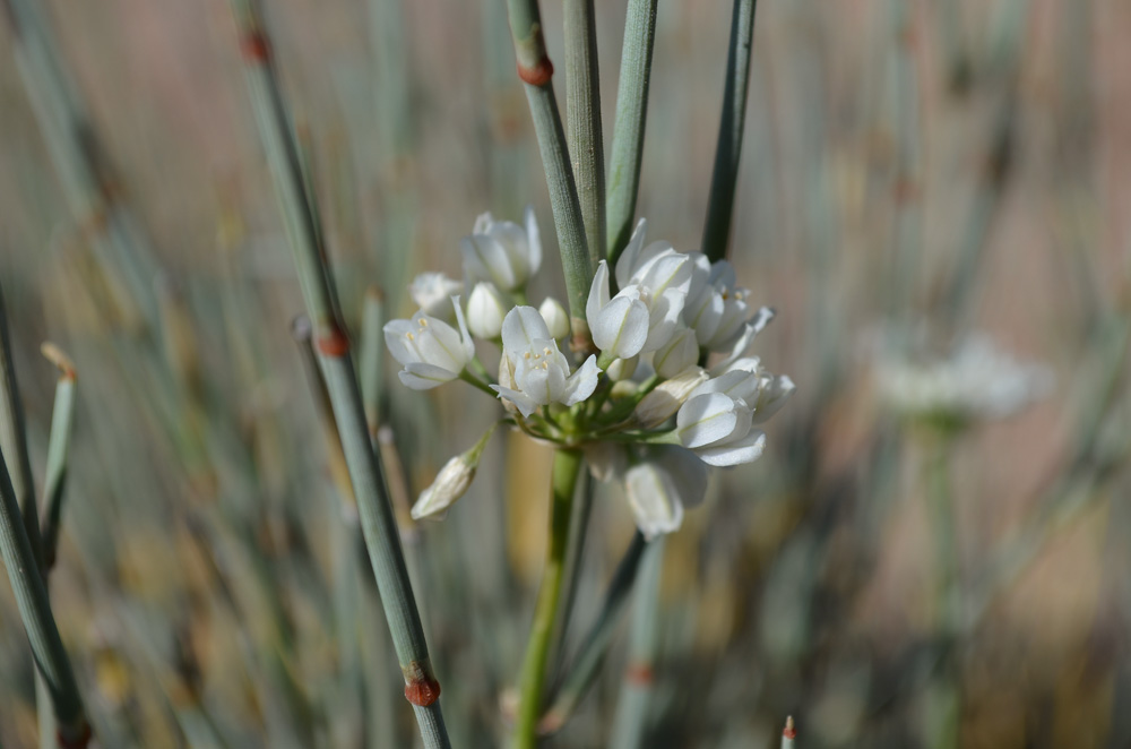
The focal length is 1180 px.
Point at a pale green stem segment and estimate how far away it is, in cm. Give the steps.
Position in the image: (57, 466)
Opposite edges: (45, 568), (66, 367)
Size in the image = √((66 − 45)² + (568 − 367)²) = 202 px
Actual size ≈ 2.1 cm
Distance from the camera = focal length × actual size ÷ size in the image = 1180 × 2.1 ÷ 202 = 12.3 cm
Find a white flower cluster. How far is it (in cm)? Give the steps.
Position in the image: (602, 386)
Opposite edges: (412, 294), (771, 413)
Size in the image = √((771 − 412)² + (413 − 294)²) = 378 px
Actual size ≈ 3.6 cm
Distance from the camera = focal length × actual size ÷ size in the image = 1180 × 3.6 ÷ 378 = 11.2 cm
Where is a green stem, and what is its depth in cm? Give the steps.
Position in the image: (597, 639)
Opposite edges: (552, 732), (642, 535)
Size in the image = √((642 − 552)² + (732 − 535)²) = 217 px
Actual size ≈ 2.5 cm
Distance from the camera = focal length × actual size ÷ size in the image = 1180 × 2.5 ÷ 217 = 13.6 cm
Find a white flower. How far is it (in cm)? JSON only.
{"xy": [538, 366], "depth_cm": 10.6}
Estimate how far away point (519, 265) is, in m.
0.12
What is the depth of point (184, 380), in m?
0.18
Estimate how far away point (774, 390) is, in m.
0.12
